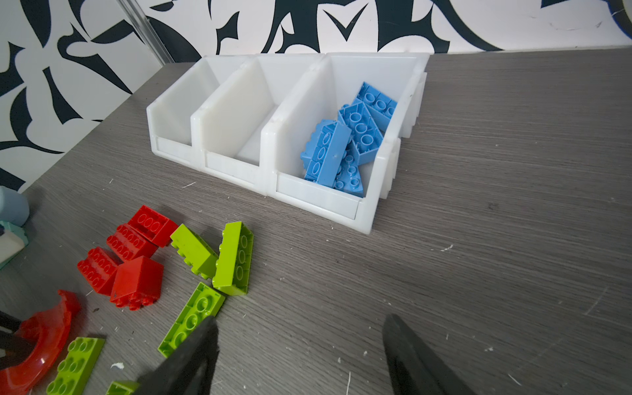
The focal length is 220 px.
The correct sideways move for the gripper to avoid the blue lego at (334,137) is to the left.
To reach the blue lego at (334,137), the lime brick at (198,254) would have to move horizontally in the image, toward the right.
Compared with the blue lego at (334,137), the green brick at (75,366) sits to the left in the photo.
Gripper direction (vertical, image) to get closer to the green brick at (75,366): down.
